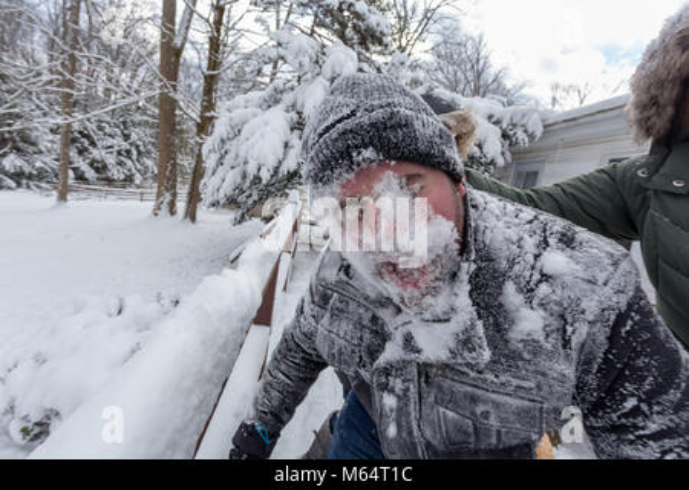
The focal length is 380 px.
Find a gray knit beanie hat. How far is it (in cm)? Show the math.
Position in the image: (374, 130)
Edge pixels: (303, 132), (447, 130)
Span in the image = sqrt((447 - 303)^2 + (132 - 130)^2) = 144 px
Real span: about 21.0 cm
Depth = focal length * real span / span in the image = 380 * 21.0 / 144 = 55.4 cm
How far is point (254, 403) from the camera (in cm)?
76.3
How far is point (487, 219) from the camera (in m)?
0.553
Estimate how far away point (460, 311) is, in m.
0.522
